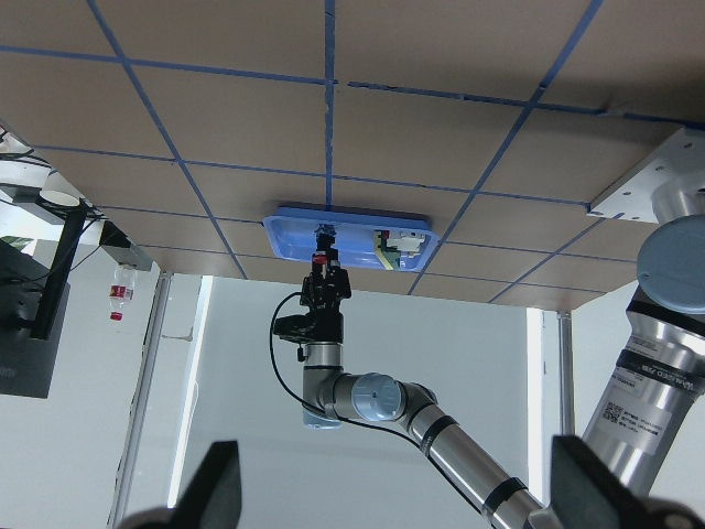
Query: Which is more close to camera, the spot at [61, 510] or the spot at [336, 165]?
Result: the spot at [336, 165]
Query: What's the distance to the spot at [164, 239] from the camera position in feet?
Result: about 4.0 ft
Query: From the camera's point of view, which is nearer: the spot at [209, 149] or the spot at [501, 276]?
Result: the spot at [209, 149]
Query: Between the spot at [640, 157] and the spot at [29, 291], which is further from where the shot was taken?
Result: the spot at [29, 291]
